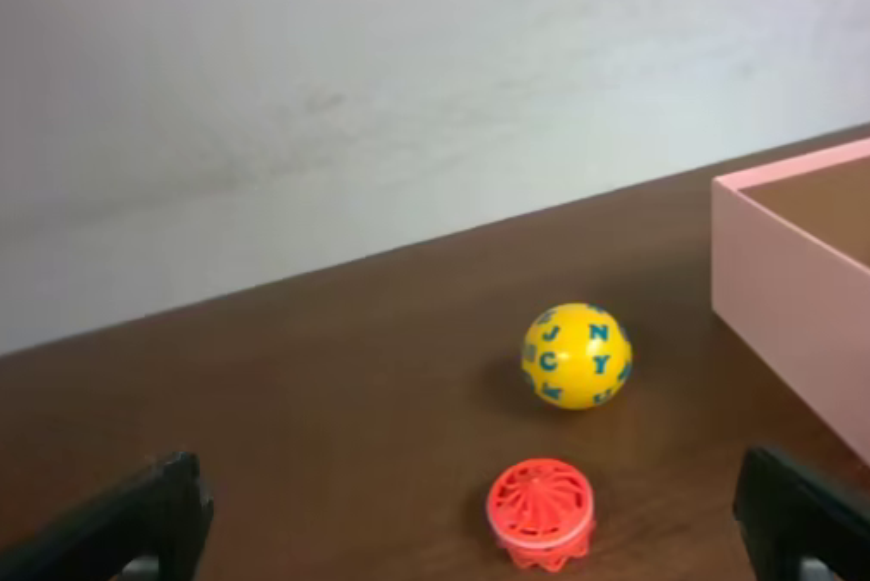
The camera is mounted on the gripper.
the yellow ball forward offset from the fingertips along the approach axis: 20 centimetres.
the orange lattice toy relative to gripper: Right by 3 centimetres, down by 14 centimetres, forward by 13 centimetres.
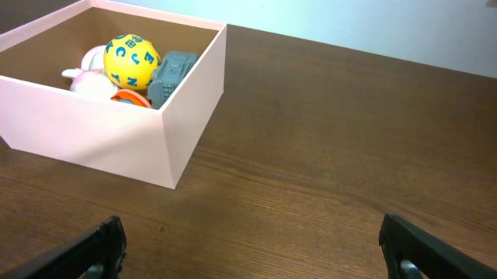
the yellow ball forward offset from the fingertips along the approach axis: 22 centimetres.
